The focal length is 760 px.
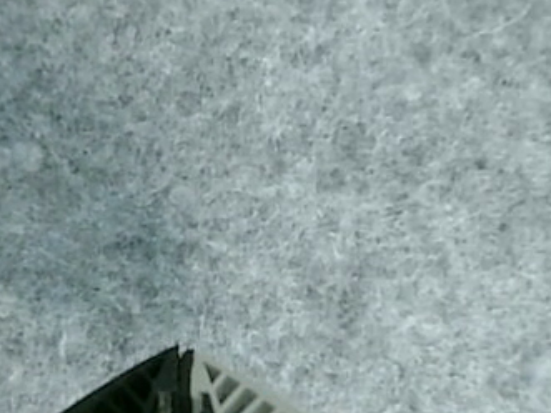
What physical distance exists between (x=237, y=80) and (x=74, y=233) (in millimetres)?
38

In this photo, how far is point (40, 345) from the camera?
0.130 m

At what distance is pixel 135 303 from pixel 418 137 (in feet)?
0.184

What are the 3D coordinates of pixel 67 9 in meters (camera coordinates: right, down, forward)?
(-0.033, -0.032, 0.121)

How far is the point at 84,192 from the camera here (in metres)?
0.126

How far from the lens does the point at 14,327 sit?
0.129m

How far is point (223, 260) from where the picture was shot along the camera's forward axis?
0.131 meters

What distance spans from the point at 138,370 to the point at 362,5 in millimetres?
69

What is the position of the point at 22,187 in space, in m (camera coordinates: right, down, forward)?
(-0.043, -0.003, 0.125)

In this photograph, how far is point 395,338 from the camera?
0.450ft

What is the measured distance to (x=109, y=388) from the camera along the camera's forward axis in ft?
0.365

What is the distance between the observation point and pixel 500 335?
139mm

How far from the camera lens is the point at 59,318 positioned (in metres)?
0.129

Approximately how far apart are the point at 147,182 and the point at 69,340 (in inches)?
1.24

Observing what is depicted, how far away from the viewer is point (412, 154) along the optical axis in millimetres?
132

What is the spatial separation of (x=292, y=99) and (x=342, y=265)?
3.0cm

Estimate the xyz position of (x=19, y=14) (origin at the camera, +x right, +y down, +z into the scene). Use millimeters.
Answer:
(-41, -31, 121)

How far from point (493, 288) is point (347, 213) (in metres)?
0.030
